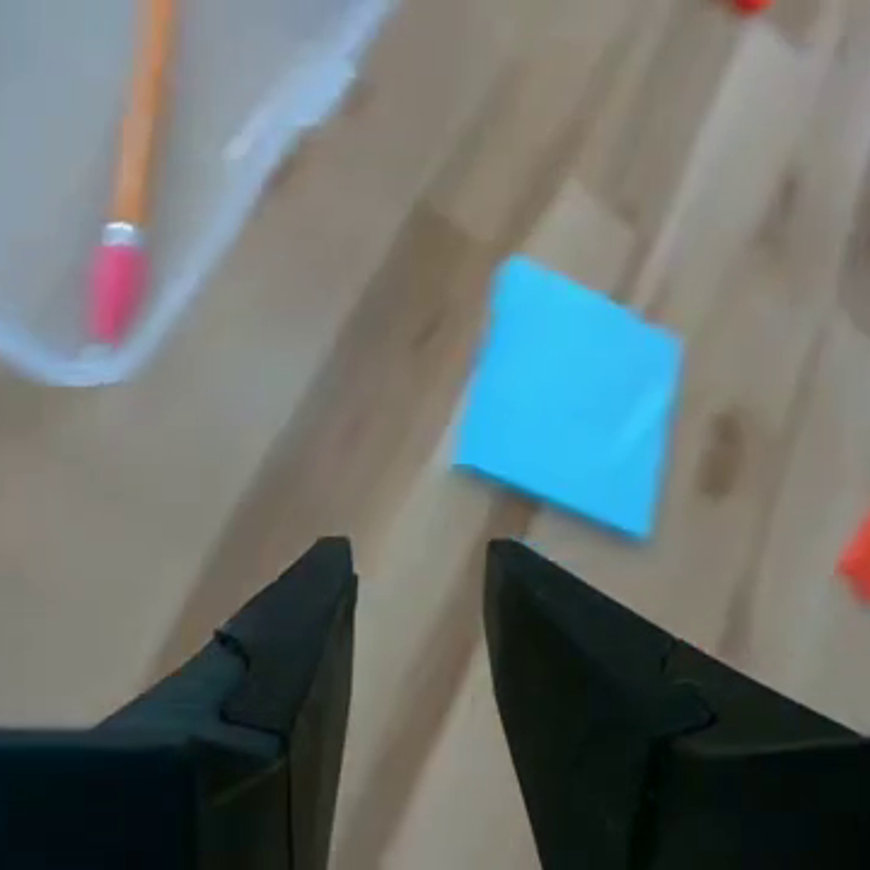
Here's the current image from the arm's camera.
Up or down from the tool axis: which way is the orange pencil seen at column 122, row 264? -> up
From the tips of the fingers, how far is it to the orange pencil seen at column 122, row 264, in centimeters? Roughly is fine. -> about 14 cm
